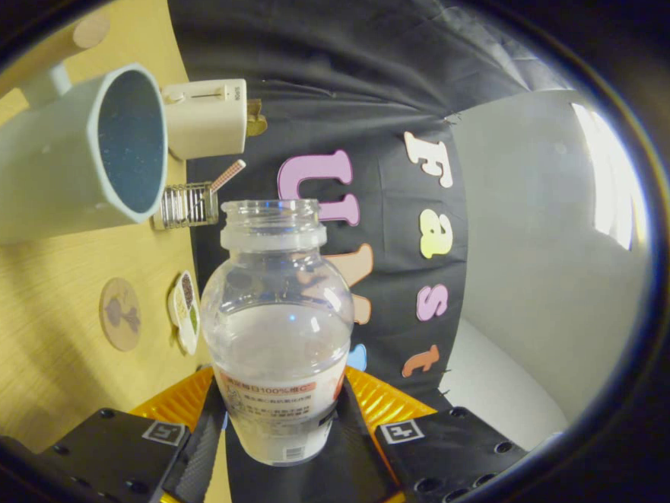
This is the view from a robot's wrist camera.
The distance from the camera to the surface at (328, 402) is 0.098m.
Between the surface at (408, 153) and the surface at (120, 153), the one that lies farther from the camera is the surface at (408, 153).
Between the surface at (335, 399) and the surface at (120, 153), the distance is 0.186m.
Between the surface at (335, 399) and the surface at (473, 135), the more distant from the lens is the surface at (473, 135).
